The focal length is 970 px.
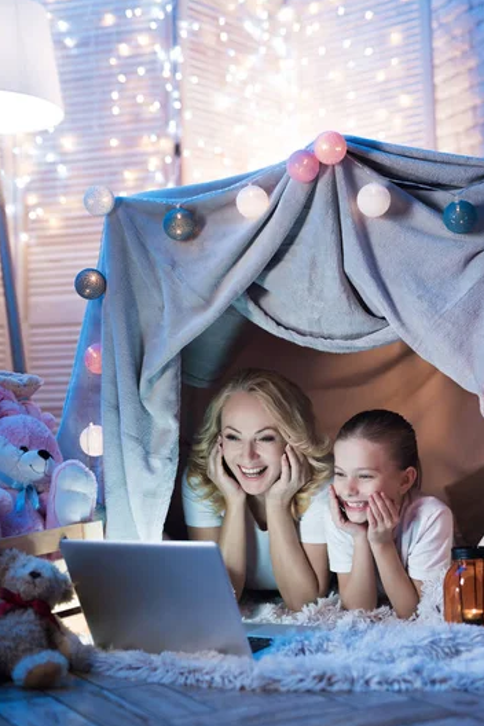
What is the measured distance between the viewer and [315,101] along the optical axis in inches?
167

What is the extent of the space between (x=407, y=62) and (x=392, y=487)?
8.51ft

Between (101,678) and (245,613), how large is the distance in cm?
54

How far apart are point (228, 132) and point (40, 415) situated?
2.10 meters

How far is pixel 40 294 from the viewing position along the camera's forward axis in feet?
12.3

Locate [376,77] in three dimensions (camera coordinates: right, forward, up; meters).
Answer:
(0.57, 4.09, 1.20)

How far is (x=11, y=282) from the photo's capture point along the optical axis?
3.22 metres

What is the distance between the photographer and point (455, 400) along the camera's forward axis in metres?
2.31

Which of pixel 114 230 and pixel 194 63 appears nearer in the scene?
pixel 114 230

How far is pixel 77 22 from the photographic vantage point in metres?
3.82

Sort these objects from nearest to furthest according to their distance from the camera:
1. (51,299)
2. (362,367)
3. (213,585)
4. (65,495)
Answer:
(213,585) < (65,495) < (362,367) < (51,299)

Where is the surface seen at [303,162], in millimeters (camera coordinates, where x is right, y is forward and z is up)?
(117, 1855, 383)

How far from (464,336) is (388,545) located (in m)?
0.43

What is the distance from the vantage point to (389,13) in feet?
13.4

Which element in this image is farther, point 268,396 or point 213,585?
point 268,396

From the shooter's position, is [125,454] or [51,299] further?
[51,299]

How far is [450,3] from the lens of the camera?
394 cm

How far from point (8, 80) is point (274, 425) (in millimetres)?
1452

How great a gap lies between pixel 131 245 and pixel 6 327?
178 centimetres

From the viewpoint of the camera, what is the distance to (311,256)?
6.33 ft

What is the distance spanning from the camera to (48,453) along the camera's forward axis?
2010mm

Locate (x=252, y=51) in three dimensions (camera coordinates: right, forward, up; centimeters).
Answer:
(4, 412, 132)

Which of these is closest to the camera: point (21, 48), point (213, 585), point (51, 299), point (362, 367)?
point (213, 585)
